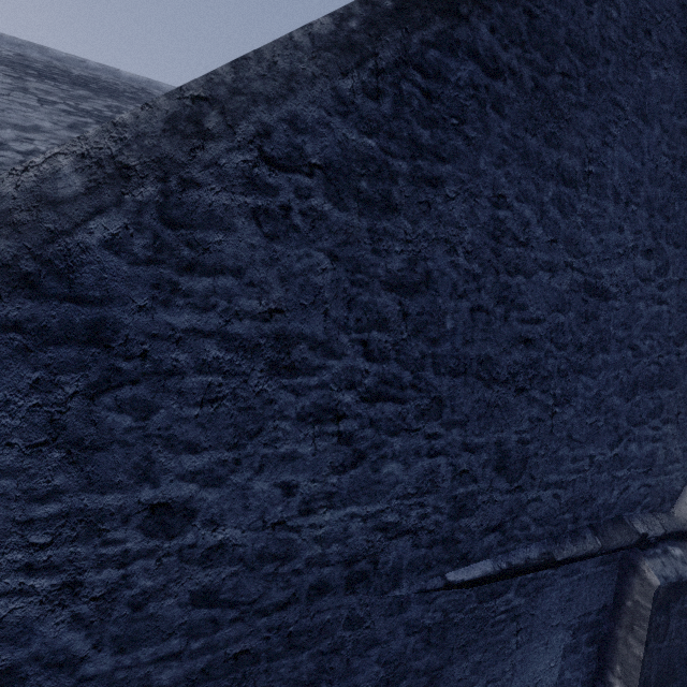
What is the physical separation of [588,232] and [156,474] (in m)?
3.39

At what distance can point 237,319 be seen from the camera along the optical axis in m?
1.68

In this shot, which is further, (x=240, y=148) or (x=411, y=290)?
(x=411, y=290)

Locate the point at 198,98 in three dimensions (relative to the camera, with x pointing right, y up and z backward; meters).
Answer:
(-0.67, 1.12, -1.57)

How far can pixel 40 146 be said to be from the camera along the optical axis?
4.27m

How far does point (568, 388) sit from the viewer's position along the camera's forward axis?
283 centimetres

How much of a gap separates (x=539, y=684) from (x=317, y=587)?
9.12ft

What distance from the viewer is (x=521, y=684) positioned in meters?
3.01

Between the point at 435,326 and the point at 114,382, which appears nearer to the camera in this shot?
the point at 114,382

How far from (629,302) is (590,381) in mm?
833

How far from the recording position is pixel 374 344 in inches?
79.4

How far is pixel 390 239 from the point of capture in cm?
199

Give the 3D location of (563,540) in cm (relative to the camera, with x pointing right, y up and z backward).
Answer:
(191, -171, -298)

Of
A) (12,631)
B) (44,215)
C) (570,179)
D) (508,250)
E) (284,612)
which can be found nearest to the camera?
(44,215)

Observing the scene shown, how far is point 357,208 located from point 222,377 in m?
1.15

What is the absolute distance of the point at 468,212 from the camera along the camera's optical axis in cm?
221

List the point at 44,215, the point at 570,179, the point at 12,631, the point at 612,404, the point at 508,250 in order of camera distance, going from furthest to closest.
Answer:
the point at 612,404, the point at 570,179, the point at 508,250, the point at 12,631, the point at 44,215

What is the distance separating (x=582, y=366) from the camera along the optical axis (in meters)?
2.88

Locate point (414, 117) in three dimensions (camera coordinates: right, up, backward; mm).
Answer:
(411, 1301, -1979)

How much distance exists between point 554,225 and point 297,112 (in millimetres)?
2013

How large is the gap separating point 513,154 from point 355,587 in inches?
119

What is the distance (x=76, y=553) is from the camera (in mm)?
1497

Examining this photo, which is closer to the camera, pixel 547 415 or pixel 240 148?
pixel 240 148
